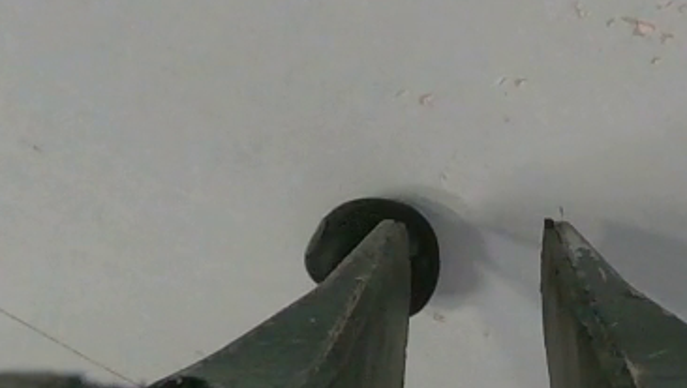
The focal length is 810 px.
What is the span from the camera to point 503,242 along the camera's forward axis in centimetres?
16.3

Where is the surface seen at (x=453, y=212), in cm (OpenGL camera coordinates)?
(2.3, -0.4, -16.2)

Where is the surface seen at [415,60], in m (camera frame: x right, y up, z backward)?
(0.014, 0.025, -0.148)

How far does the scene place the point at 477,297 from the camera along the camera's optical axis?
6.71 inches

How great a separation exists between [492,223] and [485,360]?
0.114 ft

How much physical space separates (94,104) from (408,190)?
0.204ft

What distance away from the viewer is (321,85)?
0.15 meters

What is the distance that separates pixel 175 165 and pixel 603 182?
85 mm

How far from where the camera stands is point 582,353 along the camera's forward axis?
0.289 ft

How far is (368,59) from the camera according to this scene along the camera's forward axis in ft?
0.49

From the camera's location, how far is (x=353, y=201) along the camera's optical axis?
6.42 inches

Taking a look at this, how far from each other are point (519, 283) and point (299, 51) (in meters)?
0.07

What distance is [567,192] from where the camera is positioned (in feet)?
0.51

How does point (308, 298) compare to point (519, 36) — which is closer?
point (308, 298)

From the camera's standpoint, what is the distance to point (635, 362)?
0.261 ft

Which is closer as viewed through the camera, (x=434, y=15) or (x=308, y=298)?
(x=308, y=298)

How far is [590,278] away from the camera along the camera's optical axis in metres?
0.11

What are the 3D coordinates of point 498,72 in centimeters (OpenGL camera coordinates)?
(2.9, 2.3, -14.7)

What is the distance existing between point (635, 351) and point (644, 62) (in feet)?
0.25

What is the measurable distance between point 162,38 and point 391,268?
6.6 centimetres
